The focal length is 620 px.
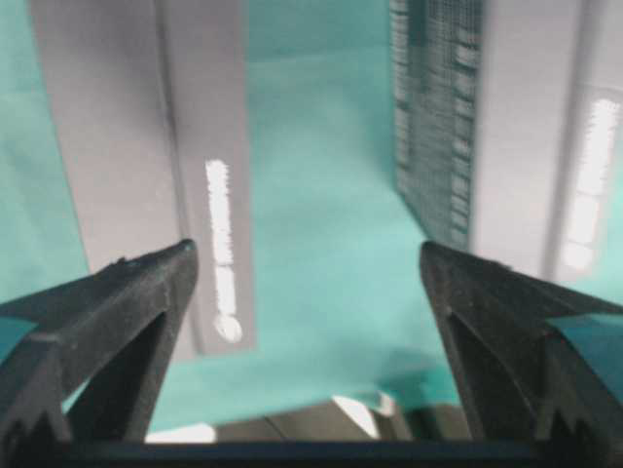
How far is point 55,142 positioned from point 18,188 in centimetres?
2.8

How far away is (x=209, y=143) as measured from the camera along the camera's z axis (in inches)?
7.08

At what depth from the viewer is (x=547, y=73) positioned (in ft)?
0.647

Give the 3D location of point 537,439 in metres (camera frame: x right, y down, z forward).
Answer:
(0.037, 0.033, 0.096)

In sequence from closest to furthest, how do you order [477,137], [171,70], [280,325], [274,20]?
[171,70] < [477,137] < [274,20] < [280,325]

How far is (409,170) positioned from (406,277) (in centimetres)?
8.7

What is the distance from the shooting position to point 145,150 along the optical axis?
17.7cm

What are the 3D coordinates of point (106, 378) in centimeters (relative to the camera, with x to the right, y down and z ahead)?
(-4.2, 3.2, 13.3)

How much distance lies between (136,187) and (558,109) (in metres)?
0.139

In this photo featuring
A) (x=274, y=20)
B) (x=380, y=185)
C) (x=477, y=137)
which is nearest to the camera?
(x=477, y=137)

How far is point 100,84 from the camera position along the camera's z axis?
16.3cm

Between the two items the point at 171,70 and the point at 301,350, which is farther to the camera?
the point at 301,350

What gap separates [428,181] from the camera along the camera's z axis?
0.873ft

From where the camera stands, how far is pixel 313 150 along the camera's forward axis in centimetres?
29.5

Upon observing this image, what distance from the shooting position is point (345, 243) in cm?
33.1

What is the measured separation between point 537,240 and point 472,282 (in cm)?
13.1

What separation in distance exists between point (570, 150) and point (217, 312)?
137 mm

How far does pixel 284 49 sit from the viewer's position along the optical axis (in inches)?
10.34

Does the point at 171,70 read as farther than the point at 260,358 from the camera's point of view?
No

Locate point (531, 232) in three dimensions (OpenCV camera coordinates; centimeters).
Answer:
(8.8, 0.1, 23.7)

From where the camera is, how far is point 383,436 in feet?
1.369

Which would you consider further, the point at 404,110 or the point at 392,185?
the point at 392,185

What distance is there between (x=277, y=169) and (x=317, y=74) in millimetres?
49
